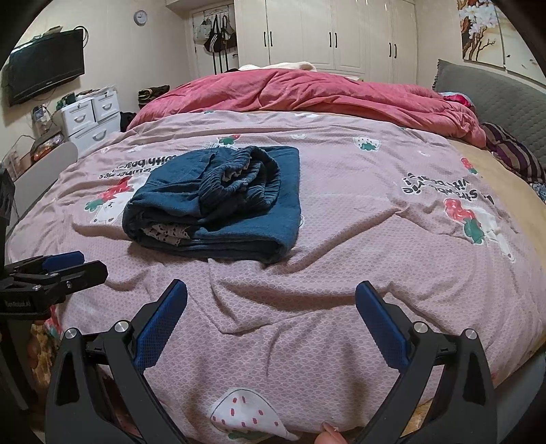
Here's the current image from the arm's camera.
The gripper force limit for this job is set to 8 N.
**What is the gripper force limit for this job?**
The limit is 8 N.

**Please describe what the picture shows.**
The picture shows a bedroom in which dark blue folded fabric lies on a bed with a pale pink printed cover, with black and blue gripper parts in the foreground and white cabinets at the back.

**From the camera, how far is the red quilt at (307,92)?**
approx. 705mm

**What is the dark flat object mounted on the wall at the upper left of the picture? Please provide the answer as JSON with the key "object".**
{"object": "television"}

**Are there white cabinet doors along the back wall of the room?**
Yes, there are white cabinet doors along the back wall.

